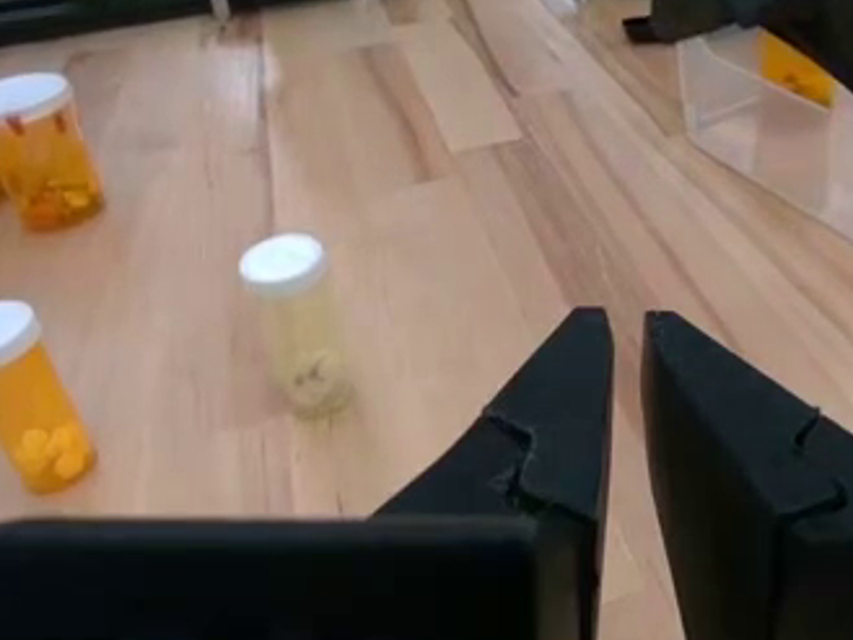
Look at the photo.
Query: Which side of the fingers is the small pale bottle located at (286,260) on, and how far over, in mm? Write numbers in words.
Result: Ninety-nine millimetres left.
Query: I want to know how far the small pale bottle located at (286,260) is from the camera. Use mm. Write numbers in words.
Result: Two hundred seventy-six millimetres.
